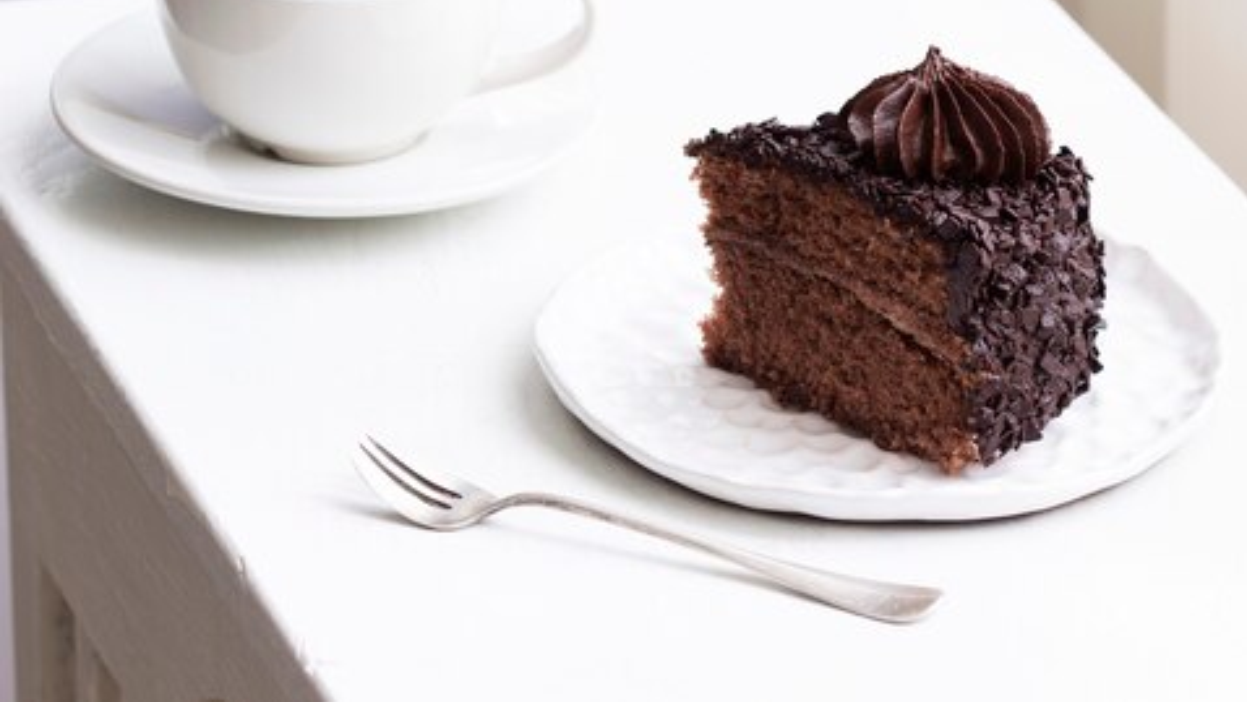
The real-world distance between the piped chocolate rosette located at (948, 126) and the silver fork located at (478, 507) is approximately 14.7 cm.
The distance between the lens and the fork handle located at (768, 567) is 93.2 cm.
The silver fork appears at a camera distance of 95.2 cm.
